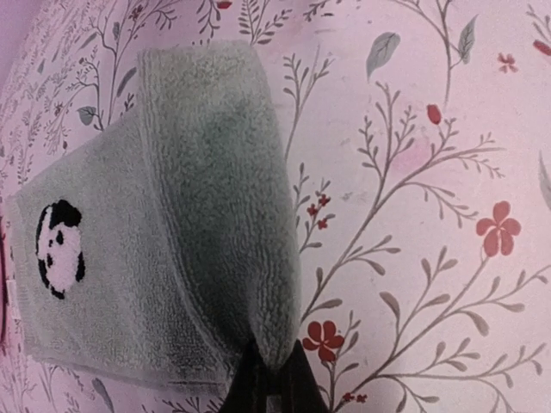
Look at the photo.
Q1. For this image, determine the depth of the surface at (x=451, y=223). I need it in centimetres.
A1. 8.7 centimetres

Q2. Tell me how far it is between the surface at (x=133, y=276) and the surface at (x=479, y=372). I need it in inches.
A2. 5.8 inches

